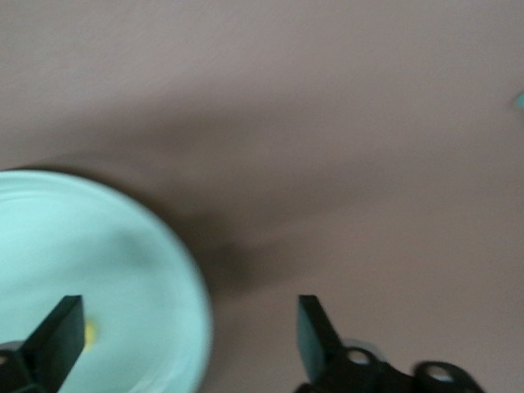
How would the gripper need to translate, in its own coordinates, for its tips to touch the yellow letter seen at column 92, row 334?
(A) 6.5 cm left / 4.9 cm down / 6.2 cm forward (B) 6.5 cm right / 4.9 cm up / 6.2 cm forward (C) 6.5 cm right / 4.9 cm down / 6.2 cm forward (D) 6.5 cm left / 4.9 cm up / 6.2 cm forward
A
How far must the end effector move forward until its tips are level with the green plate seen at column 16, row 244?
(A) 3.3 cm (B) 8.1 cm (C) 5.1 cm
C
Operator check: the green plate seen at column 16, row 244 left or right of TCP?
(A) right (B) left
B
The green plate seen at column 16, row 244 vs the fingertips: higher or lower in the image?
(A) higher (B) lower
A
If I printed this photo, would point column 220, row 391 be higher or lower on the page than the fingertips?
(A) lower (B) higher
A
